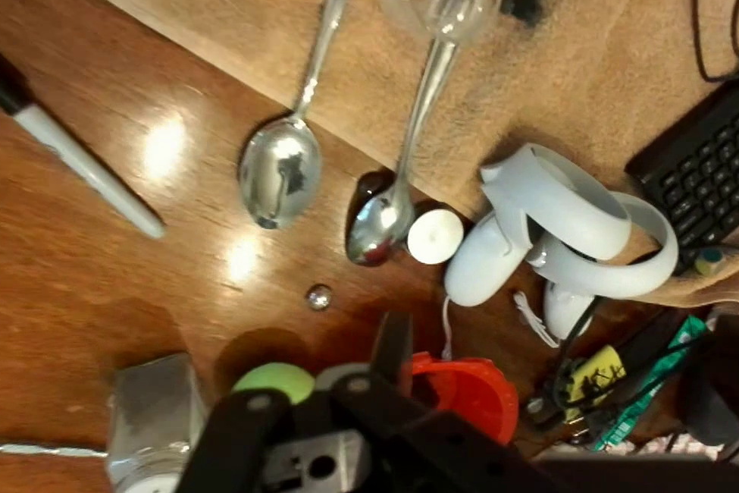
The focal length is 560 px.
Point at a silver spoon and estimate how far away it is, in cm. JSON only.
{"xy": [279, 169], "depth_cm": 32.1}
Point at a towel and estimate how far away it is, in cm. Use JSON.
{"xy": [579, 84], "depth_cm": 37.8}
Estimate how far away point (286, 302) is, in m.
0.379
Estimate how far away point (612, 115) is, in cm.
41.0
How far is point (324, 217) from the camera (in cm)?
36.2
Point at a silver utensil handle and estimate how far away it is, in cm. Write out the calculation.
Position in the image: (440, 59)
Endpoints: (404, 187), (446, 41)
Span in the image = sqrt((446 - 404)^2 + (187 - 41)^2) = 152 px
True span: about 9.3 cm
Distance from the camera = focal length * true span / span in the image = 560 * 9.3 / 152 = 34.3 cm
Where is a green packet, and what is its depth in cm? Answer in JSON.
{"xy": [693, 328], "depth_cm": 56.7}
